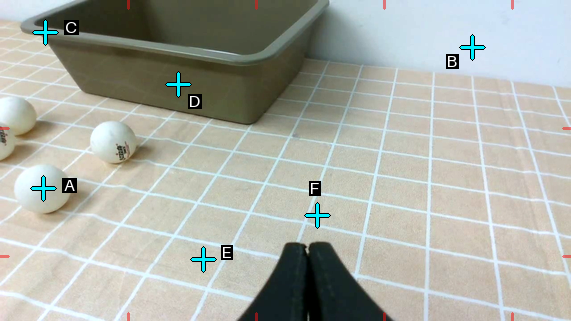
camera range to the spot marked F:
34 centimetres.
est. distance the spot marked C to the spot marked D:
15 centimetres.
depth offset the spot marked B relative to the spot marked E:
22 centimetres.
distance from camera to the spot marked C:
43 centimetres.
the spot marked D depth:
43 centimetres.
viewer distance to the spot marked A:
32 centimetres.
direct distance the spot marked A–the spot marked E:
14 centimetres.
